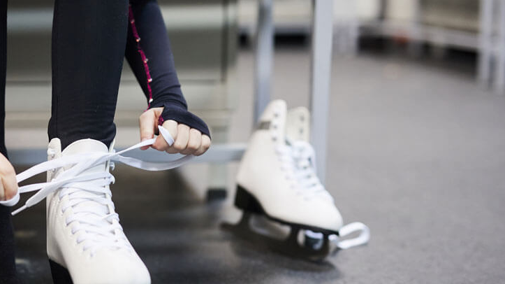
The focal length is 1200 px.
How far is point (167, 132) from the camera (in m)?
1.534
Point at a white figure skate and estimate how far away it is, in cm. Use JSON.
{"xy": [89, 231], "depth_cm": 143.4}
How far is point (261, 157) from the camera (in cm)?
189.3
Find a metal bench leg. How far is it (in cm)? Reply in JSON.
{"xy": [322, 64], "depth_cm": 189.2}
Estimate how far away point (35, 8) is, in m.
2.189
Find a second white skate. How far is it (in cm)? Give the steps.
Pixel: (289, 190)
Edge pixels: (260, 117), (316, 259)
Apparent size = √((316 - 260)² + (259 - 117)²) = 153 px
Physical size ≈ 23.7 cm
Distance from the camera = focal length · physical size / apparent size = 1200 · 23.7 / 153 = 185.9 cm
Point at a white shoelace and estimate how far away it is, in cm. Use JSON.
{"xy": [84, 173], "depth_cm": 147.8}
